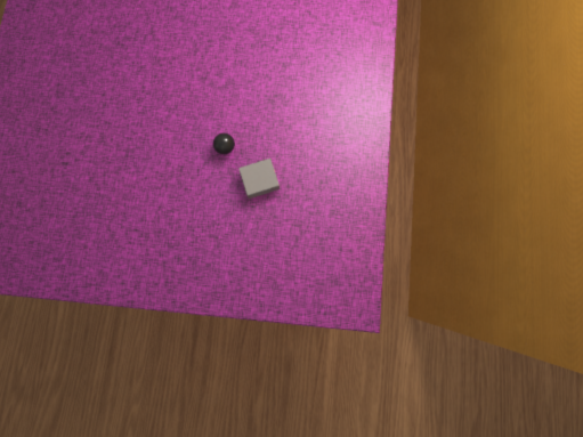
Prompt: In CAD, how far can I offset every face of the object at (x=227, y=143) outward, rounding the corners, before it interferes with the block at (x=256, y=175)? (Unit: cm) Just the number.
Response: 4.0

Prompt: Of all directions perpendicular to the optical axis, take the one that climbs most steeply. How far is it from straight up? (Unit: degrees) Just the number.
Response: 82

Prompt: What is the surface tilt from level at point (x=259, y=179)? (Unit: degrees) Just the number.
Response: 0

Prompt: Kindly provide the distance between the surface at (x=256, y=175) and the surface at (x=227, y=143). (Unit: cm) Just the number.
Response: 8.3

